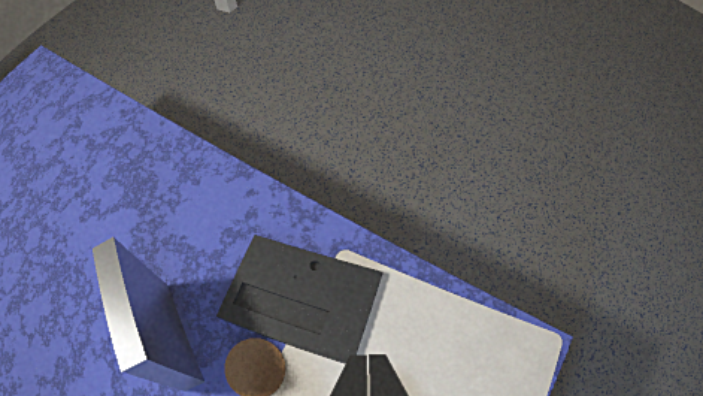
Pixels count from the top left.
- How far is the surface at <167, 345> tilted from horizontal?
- about 90 deg
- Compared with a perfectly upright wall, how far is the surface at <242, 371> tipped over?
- about 90 deg
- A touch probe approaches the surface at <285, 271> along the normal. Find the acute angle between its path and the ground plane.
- about 89 deg
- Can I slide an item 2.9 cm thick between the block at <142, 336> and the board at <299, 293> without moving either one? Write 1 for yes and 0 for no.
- 1
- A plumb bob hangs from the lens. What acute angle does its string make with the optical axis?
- about 33 deg
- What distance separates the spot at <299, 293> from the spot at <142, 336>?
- about 23.2 cm
